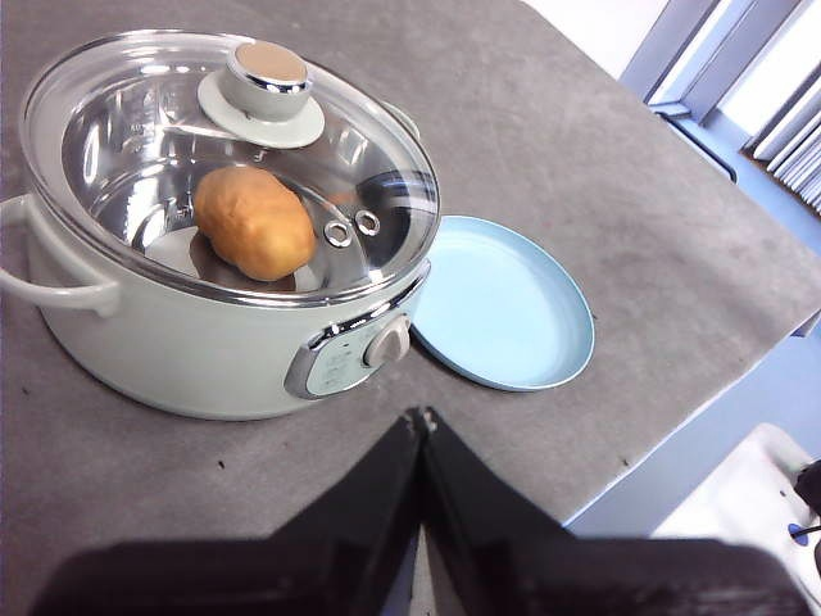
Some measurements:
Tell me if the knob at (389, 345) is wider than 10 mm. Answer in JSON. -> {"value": true}
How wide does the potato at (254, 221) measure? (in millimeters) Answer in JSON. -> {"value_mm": 63}
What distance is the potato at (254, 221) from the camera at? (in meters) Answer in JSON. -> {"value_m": 0.362}
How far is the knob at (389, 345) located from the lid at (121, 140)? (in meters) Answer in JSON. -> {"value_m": 0.218}
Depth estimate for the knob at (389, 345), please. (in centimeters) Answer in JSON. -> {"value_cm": 35.6}
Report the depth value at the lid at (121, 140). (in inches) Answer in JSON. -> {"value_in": 14.8}
